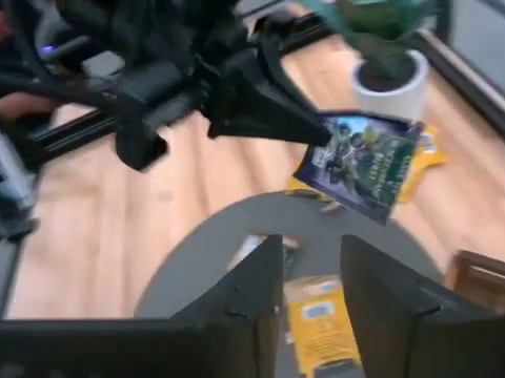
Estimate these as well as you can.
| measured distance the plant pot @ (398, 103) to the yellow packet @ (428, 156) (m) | 0.08 |
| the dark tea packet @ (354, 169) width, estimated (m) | 0.05 |
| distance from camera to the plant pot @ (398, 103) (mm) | 423 |
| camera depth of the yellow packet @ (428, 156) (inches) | 17 |
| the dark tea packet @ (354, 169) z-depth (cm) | 22 |
